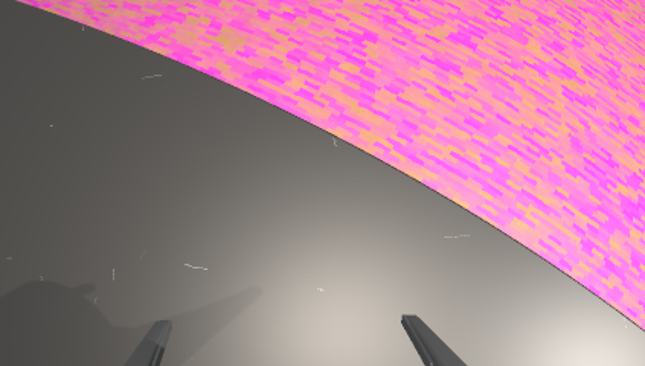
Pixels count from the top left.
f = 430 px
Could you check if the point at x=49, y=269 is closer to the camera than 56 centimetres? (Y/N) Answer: Y
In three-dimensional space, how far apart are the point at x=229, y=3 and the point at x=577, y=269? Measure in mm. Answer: 1090 millimetres
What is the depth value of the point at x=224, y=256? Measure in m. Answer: 0.272 metres
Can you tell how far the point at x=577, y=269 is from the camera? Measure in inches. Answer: 33.9 inches
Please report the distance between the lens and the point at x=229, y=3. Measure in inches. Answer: 42.7 inches
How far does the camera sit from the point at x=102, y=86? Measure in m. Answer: 0.316 metres
